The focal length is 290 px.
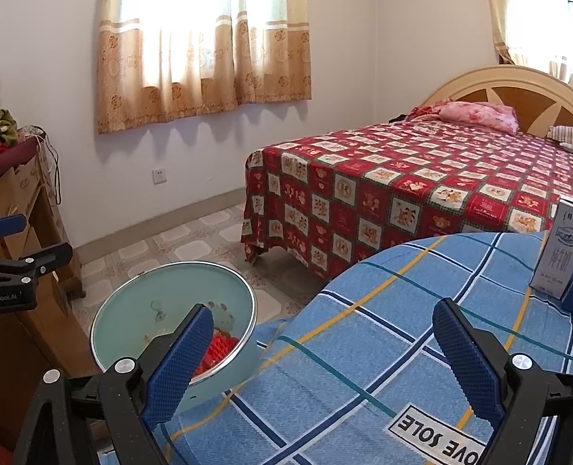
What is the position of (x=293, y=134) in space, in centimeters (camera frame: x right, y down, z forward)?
(4.3, -77.1, 223.1)

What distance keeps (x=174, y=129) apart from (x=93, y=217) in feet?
2.36

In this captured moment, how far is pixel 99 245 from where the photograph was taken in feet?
5.04

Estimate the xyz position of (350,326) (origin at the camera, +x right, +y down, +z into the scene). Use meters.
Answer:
(0.061, 0.092, 0.273)

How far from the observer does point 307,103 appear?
7.223 ft

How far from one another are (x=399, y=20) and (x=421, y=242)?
9.276 feet

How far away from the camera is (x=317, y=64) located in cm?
209.9

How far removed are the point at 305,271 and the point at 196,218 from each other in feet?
3.14

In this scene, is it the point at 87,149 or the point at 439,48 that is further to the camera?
the point at 439,48

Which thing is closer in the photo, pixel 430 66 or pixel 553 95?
pixel 553 95

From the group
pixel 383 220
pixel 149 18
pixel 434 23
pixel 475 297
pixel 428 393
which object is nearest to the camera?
pixel 428 393

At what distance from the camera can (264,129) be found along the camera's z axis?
80.41 inches

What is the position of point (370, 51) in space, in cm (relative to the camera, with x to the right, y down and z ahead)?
(77.8, -178.7, 239.9)

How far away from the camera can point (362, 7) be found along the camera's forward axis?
212.5 cm

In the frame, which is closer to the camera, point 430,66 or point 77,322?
point 77,322

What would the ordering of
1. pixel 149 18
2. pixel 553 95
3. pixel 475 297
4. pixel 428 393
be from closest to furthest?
pixel 428 393
pixel 475 297
pixel 149 18
pixel 553 95

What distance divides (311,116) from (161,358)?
2425 mm

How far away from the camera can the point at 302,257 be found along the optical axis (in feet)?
3.65

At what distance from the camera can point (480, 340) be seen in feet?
0.23

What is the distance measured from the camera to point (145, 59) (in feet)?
4.18

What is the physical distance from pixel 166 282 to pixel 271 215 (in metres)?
0.79

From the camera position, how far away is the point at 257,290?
1.27 meters

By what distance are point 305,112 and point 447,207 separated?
1889 millimetres
